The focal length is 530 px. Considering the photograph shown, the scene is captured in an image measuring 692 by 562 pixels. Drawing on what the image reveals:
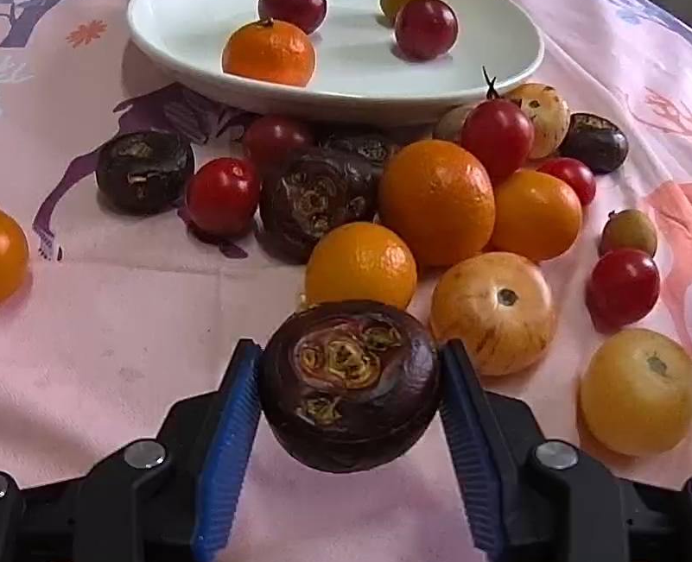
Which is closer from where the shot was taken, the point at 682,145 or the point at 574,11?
the point at 682,145

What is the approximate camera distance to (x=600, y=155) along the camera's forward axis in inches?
9.83

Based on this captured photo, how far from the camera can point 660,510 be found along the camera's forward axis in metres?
0.07

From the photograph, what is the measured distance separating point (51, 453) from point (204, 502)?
3.76 inches

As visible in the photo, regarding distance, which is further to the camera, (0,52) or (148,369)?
(0,52)

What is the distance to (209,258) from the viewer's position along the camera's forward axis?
0.20 meters

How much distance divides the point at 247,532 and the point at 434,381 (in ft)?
0.23

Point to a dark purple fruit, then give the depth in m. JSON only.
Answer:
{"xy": [350, 386], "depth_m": 0.106}

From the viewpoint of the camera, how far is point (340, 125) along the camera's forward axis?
22.9 centimetres

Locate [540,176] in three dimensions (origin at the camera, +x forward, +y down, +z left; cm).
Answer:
(20.0, -4.1, -7.8)

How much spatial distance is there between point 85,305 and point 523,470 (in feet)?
0.52

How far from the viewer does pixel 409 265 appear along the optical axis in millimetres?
171

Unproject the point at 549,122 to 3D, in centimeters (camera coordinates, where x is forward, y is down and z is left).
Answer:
(24.1, -7.7, -10.1)

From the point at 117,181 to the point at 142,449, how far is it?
0.479 ft

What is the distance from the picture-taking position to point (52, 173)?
0.22m

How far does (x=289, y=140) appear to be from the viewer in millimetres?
218

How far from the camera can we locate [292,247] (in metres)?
0.19
